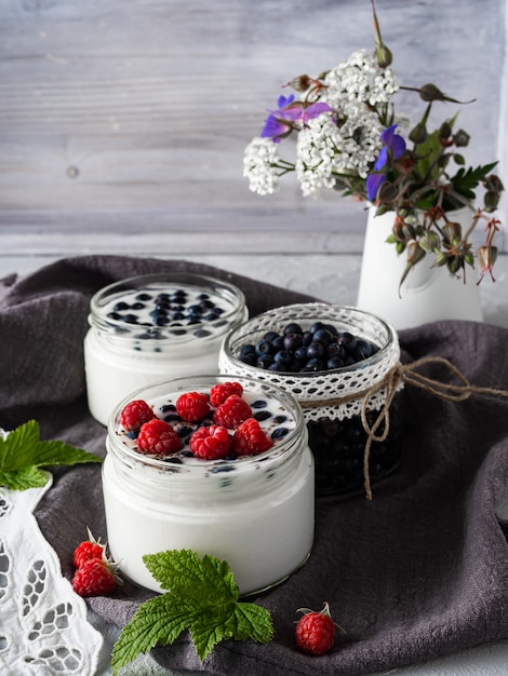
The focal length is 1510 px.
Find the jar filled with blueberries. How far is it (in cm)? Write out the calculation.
Pixel: (328, 382)
Edge pixels: (276, 309), (390, 471)
Size in the image = sqrt((390 - 276)^2 + (471 - 309)^2) = 198 px
Real size ≈ 9.6 cm
Depth = focal length * real size / size in the image = 1510 * 9.6 / 198 = 73.2 cm
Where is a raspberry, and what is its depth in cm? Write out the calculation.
Pixel: (316, 631)
Edge pixels: (312, 654), (324, 604)
Size in the image = sqrt((324 - 312)^2 + (654 - 604)^2) = 51 px
Real size ≈ 2.1 cm
Depth = focal length * real size / size in the image = 1510 * 2.1 / 51 = 62.2 cm
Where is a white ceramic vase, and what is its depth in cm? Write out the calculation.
Pixel: (417, 284)
Edge pixels: (363, 256), (482, 319)
Size in the image = sqrt((482 - 363)^2 + (319 - 256)^2) = 135 px
Real size ≈ 7.5 cm
Depth = focal length * real size / size in the image = 1510 * 7.5 / 135 = 83.9 cm
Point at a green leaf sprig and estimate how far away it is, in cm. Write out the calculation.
Pixel: (191, 608)
Edge pixels: (122, 630), (265, 608)
Size in the image = sqrt((265 - 122)^2 + (630 - 608)^2) = 145 px
Real size ≈ 5.9 cm
Depth = focal length * real size / size in the image = 1510 * 5.9 / 145 = 61.4 cm
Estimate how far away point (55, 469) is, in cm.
75.4
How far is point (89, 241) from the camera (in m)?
1.132
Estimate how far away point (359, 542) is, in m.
0.696
